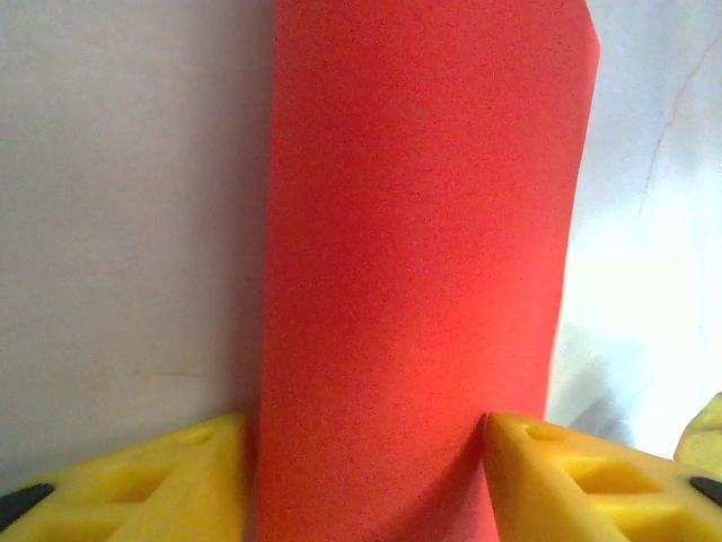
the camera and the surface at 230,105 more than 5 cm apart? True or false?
True
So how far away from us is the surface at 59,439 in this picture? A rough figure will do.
Roughly 8 cm
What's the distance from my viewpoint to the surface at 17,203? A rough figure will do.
Roughly 7 cm
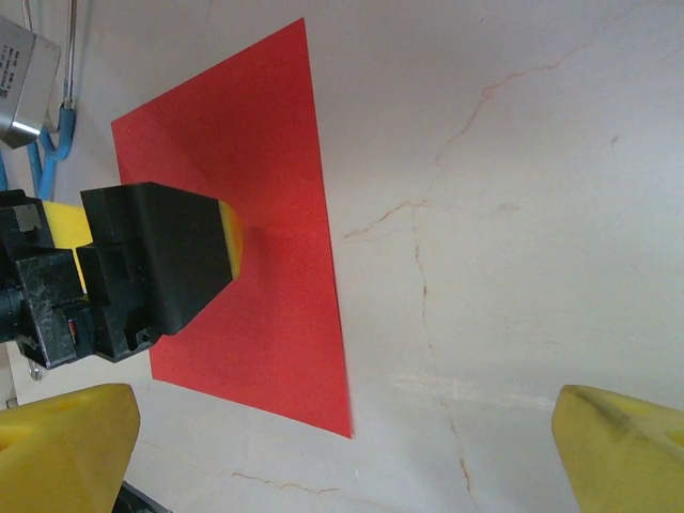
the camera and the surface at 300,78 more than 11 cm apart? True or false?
True
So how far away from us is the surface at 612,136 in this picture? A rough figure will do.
Roughly 12 cm
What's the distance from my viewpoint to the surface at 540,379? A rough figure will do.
Roughly 15 cm
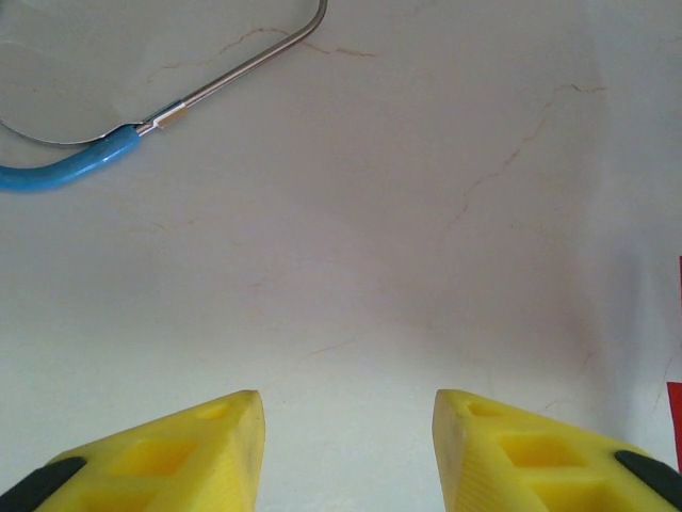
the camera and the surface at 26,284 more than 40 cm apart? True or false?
False
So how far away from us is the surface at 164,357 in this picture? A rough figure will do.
Roughly 18 cm
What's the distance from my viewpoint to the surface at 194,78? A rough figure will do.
Roughly 19 cm
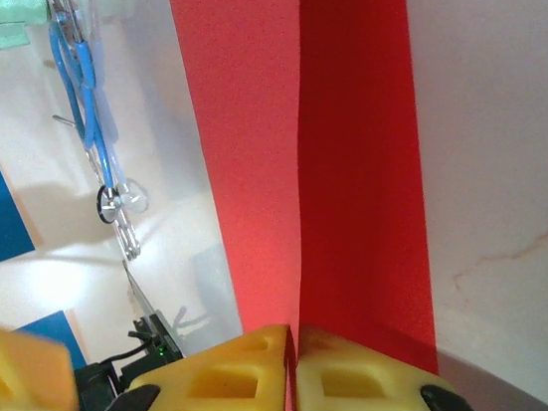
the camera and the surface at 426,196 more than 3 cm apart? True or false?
True
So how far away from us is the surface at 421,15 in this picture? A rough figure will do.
Roughly 6 cm
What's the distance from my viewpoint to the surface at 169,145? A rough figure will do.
Roughly 21 cm
